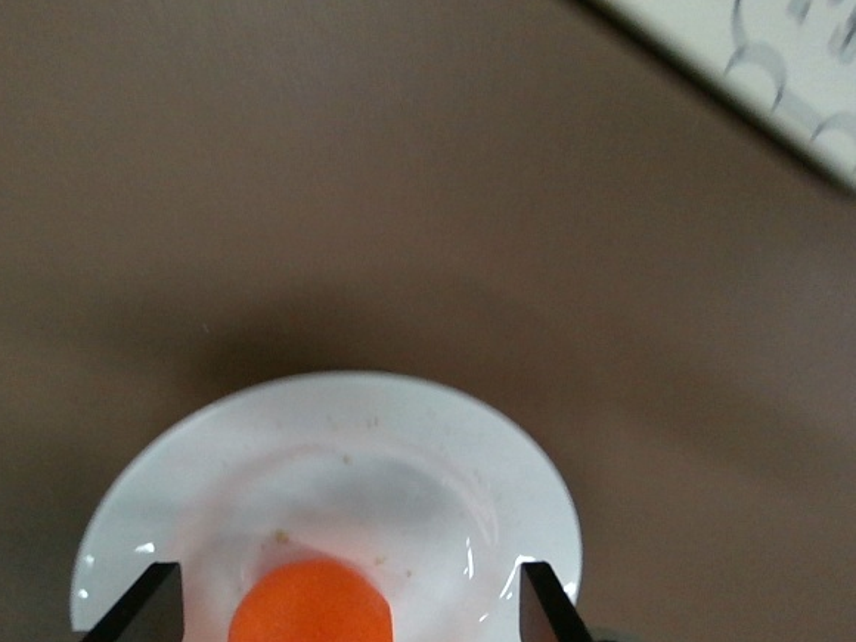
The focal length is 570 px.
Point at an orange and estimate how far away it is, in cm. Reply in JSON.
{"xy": [310, 633], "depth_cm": 23.3}
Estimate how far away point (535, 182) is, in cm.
24.7
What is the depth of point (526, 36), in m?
0.228
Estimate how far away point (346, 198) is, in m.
0.236
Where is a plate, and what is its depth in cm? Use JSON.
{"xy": [501, 477], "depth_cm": 25.4}
